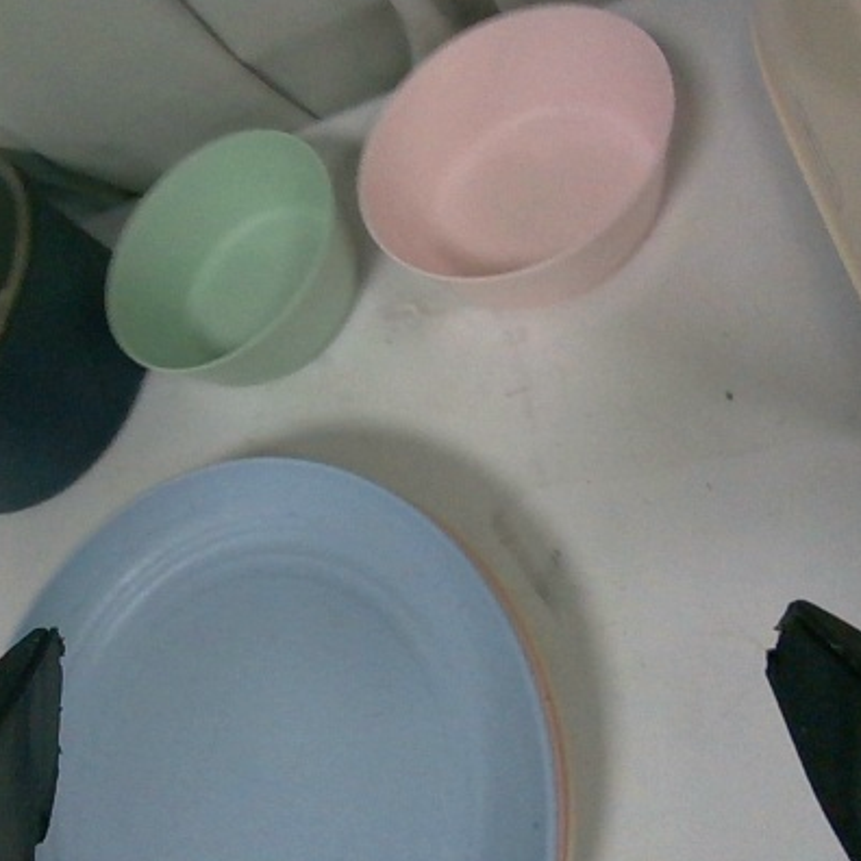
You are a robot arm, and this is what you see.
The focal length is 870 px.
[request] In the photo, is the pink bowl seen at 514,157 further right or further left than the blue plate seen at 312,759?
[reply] right
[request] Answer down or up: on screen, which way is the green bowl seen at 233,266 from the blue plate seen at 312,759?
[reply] up
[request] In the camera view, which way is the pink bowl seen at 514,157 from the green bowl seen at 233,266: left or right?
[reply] right
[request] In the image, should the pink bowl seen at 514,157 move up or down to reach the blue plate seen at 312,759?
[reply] down
